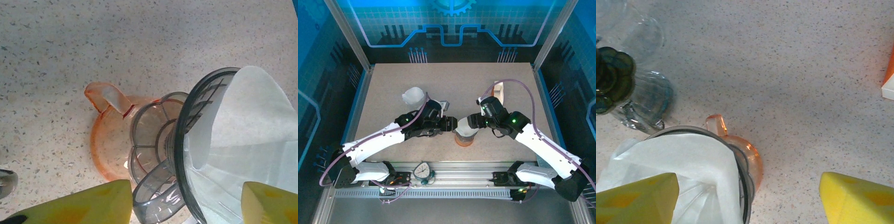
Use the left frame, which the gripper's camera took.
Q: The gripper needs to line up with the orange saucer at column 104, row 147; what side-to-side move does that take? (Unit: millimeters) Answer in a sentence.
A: For the fingers to line up with the orange saucer at column 104, row 147, the hand should shift 90 mm left.
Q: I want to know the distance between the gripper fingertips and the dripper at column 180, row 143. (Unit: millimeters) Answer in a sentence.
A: From the end effector fingertips to the dripper at column 180, row 143 it is 36 mm.
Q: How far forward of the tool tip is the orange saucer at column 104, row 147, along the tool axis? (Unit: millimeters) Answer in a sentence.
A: The fingertips would draw even with the orange saucer at column 104, row 147 after a forward move of 142 mm.
